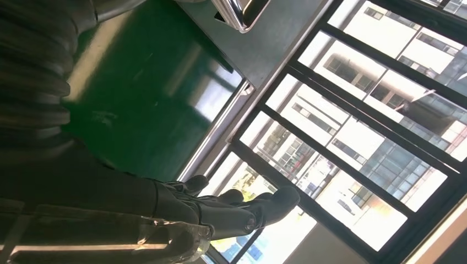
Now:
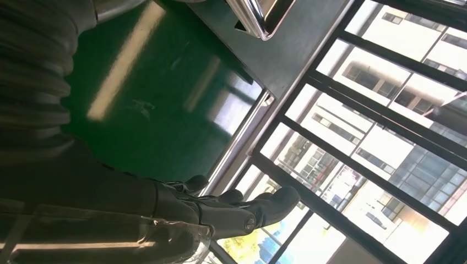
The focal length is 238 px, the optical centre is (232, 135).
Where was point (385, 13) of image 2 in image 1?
[367, 8]
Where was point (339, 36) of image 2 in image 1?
[322, 28]
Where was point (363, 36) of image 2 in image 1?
[345, 30]
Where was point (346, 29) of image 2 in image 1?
[328, 21]
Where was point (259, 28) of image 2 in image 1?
[237, 21]
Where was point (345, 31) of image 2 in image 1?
[327, 24]
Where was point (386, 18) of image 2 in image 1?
[368, 13]
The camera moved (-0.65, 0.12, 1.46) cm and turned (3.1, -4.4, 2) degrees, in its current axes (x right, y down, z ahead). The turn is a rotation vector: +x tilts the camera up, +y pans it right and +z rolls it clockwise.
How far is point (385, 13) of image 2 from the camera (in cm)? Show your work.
Match in image 1: (367, 8)
Lens distortion: small
With the camera's turn undone = (367, 8) rotated by (-3.1, 4.4, -2) degrees = (384, 14)
Parallax in x = 384 - 385 = -1 px, too small to triangulate
Estimated depth ≈ 192.1 cm
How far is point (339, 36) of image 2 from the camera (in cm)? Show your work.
Match in image 1: (322, 28)
Lens distortion: small
With the camera's turn undone = (322, 28) rotated by (-3.1, 4.4, -2) degrees = (338, 37)
Parallax in x = 338 - 339 = -1 px, too small to triangulate
Estimated depth ≈ 206.2 cm
